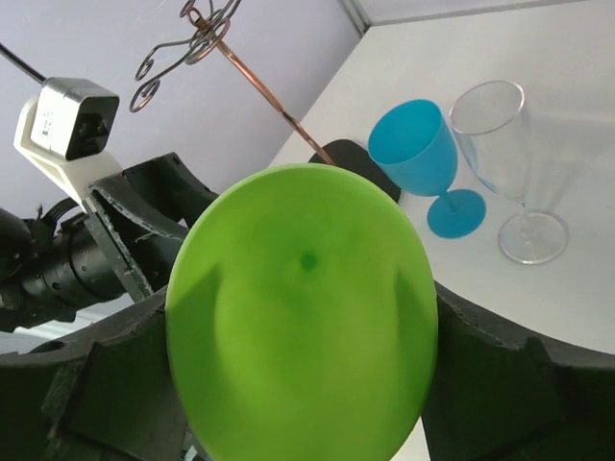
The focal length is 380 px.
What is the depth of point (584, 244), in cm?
38.8
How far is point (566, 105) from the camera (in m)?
0.479
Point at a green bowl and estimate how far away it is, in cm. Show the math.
Location: (302, 316)
Edges: (166, 312), (436, 312)
Apparent size = 436 − 166 = 270 px
True size ≈ 7.3 cm
Distance = focal length × true size / apparent size = 380 × 7.3 / 270 = 10.3 cm
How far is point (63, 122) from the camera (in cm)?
21.5
